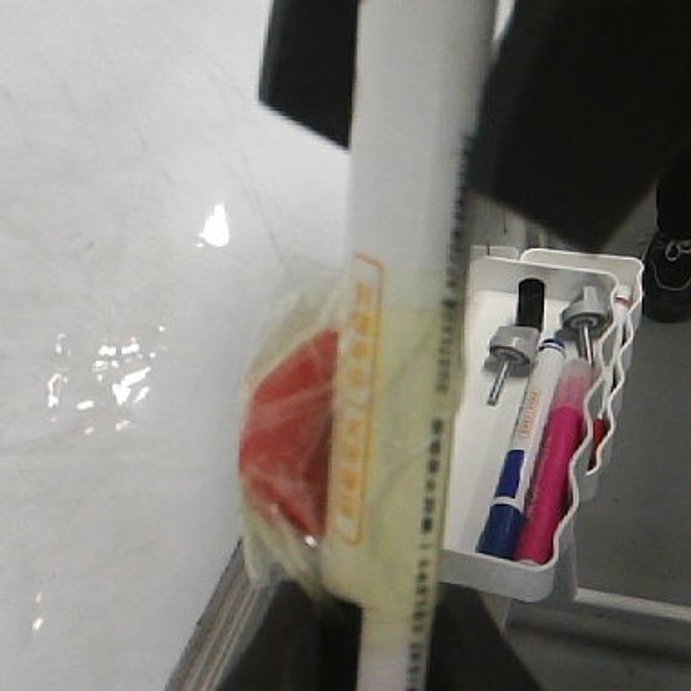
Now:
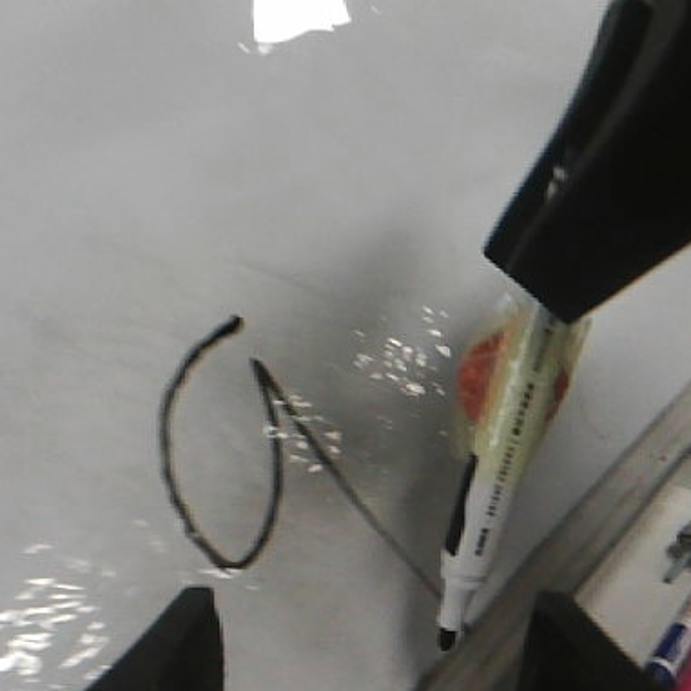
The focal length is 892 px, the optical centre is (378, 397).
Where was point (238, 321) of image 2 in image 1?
out of view
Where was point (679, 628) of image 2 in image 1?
[515, 455]
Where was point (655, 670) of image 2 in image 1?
[502, 513]
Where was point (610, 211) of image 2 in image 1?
moved
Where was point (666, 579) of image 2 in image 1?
[490, 401]
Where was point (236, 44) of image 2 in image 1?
out of view
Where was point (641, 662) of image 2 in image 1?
[486, 510]
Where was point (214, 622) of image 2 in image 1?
on the gripper
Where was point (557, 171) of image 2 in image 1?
moved
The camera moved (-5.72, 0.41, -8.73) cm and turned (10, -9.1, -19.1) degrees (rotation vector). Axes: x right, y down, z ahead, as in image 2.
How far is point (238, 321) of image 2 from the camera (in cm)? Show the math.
In image 1: out of view, so can't triangulate
Estimated depth ≈ 26.2 cm
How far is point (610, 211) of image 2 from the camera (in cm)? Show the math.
In image 1: it moved, so can't triangulate
Estimated depth ≈ 19.5 cm
